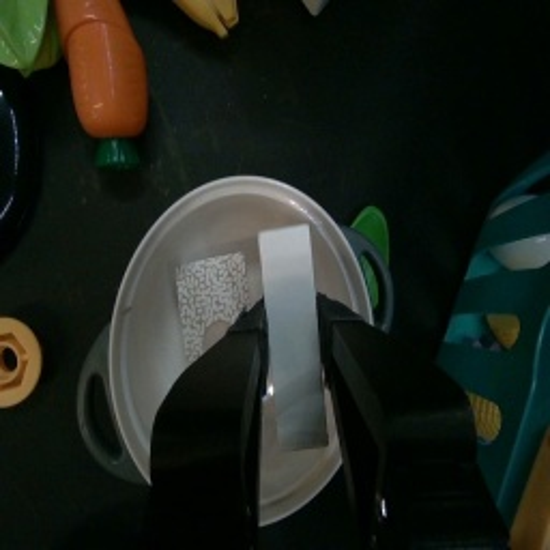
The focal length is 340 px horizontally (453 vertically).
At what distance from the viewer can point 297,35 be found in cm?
19.3

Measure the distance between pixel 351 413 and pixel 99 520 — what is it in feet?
0.47

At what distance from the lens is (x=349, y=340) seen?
4.02 inches

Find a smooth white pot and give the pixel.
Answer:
(162,239)

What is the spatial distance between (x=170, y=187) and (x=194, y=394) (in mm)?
119

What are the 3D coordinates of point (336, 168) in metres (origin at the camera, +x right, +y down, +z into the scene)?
(0.036, -0.047, 0.195)

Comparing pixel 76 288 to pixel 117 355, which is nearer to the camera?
pixel 117 355

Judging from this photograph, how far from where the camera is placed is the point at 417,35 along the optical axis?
206 mm

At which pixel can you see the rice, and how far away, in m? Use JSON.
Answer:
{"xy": [211, 299], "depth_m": 0.167}

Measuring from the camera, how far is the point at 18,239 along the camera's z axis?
16.7 centimetres

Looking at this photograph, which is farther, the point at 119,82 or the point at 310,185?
the point at 310,185

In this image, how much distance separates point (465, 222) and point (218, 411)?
0.19 meters

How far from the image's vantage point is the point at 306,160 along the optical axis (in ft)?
0.63

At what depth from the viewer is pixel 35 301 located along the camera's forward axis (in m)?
0.17

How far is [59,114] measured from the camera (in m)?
0.17

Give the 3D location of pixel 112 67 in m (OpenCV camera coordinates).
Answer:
(-0.073, -0.071, 0.151)

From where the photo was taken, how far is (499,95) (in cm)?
21.5

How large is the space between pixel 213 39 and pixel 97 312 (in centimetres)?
12.6
